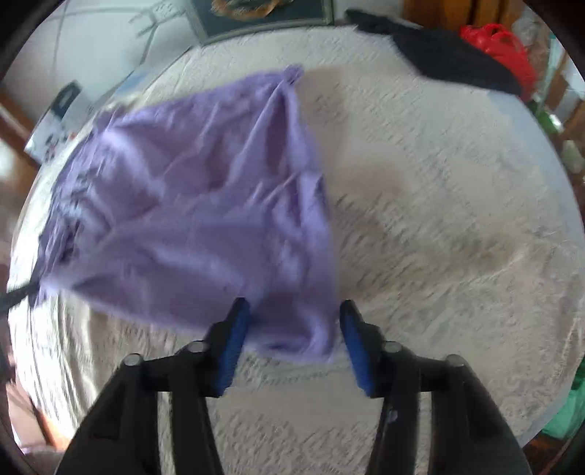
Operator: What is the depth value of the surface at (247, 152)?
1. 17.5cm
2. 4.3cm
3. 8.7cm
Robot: 1
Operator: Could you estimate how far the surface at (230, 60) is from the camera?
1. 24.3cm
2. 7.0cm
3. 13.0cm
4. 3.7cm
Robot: 1
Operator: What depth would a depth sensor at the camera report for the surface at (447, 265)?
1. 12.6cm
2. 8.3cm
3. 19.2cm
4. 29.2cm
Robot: 1
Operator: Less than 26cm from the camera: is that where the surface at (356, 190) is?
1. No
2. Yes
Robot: 2
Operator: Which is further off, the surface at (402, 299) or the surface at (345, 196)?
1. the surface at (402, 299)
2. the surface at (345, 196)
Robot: 2
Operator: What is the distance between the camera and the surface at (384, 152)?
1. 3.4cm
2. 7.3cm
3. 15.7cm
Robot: 3
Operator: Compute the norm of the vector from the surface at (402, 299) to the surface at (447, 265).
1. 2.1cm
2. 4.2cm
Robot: 2
